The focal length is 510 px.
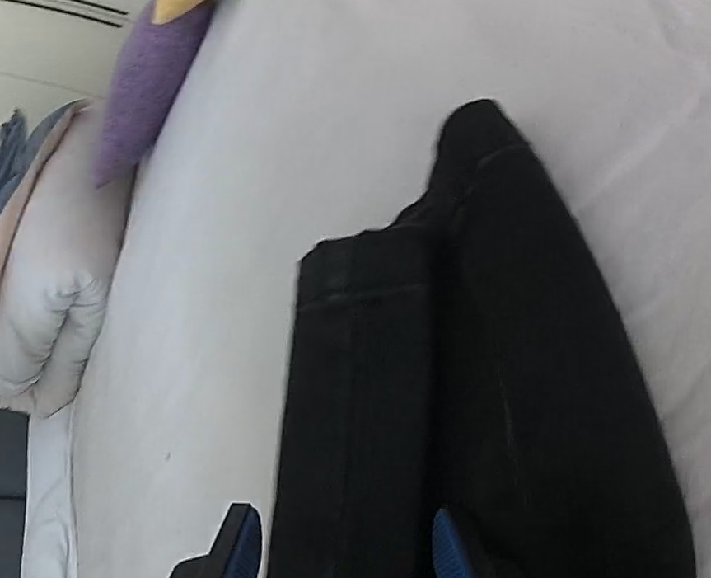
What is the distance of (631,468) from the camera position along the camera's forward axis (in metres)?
0.094

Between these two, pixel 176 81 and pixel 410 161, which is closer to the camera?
pixel 410 161

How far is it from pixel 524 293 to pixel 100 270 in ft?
2.821

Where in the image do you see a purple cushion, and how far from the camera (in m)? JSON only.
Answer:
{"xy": [147, 85], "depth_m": 0.708}

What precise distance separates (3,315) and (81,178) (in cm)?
30.0

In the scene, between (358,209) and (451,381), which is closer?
(451,381)

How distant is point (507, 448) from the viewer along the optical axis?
0.120 meters

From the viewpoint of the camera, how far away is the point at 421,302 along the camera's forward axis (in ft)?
0.463

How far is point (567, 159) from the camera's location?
13.7 centimetres

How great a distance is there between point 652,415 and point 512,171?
0.078 metres

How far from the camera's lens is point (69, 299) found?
830 millimetres

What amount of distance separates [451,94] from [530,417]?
126 millimetres

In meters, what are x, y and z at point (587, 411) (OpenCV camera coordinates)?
(0.054, 0.026, 0.107)

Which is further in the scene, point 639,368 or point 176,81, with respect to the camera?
point 176,81

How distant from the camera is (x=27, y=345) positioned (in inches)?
33.65

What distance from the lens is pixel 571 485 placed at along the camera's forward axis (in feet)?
0.343

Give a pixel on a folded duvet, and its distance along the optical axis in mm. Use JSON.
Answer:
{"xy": [37, 306], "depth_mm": 810}

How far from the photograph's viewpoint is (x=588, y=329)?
0.113 m

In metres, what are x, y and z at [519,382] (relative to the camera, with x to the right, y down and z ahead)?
(0.041, 0.022, 0.123)
